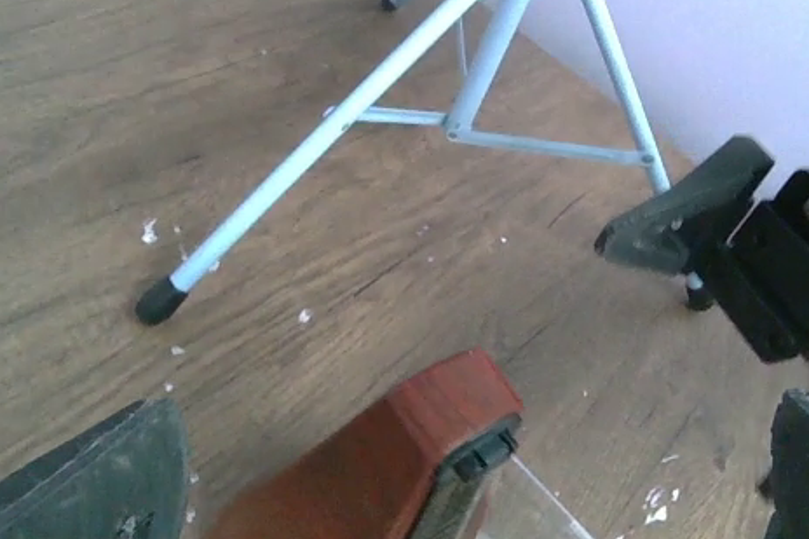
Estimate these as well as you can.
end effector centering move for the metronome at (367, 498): 0.03 m to the left and 0.10 m down
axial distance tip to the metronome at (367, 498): 0.08 m
